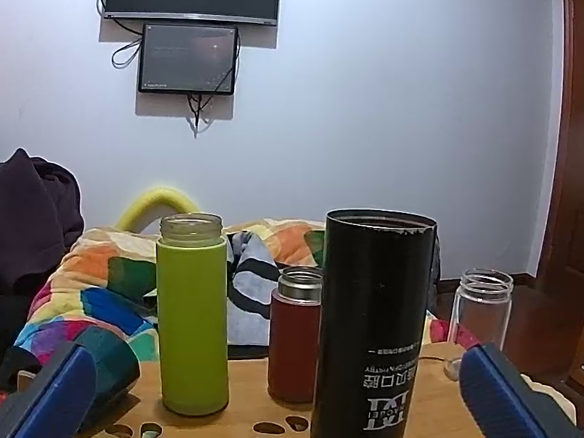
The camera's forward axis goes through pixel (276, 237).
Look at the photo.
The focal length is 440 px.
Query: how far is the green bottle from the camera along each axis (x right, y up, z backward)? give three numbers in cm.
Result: -7.3, -2.4, -35.0
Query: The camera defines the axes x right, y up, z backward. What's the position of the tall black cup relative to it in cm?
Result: 4.8, -1.6, -21.7
